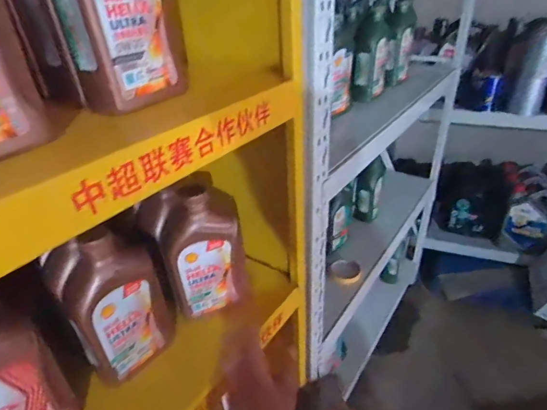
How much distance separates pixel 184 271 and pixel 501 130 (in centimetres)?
167.5

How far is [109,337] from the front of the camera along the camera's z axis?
472 millimetres

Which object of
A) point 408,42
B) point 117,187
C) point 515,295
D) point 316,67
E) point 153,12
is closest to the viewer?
point 117,187

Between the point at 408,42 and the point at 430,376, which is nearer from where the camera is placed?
the point at 408,42

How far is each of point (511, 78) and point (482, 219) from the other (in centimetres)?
65.3

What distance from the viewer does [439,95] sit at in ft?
4.92

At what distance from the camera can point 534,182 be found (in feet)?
6.05

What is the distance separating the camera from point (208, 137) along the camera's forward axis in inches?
14.82

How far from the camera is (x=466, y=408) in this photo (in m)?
1.40

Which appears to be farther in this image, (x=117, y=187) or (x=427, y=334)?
(x=427, y=334)

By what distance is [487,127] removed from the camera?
1699 mm

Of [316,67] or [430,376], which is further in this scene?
[430,376]

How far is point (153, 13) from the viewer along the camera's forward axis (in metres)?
0.39

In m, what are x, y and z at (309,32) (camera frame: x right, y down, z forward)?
(0.045, -0.220, 0.488)

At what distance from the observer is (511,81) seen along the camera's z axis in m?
1.71

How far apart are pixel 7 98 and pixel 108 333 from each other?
305 mm

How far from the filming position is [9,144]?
1.002 feet

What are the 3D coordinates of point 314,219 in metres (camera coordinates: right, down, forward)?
(0.069, 0.024, 0.642)

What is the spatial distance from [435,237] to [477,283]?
276mm

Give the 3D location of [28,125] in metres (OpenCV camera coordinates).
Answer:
(-0.207, -0.067, 0.313)

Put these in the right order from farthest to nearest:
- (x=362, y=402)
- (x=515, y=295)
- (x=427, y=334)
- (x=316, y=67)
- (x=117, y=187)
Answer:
1. (x=515, y=295)
2. (x=427, y=334)
3. (x=362, y=402)
4. (x=316, y=67)
5. (x=117, y=187)

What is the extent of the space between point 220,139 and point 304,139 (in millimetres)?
185

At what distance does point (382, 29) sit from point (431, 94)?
2.120 ft
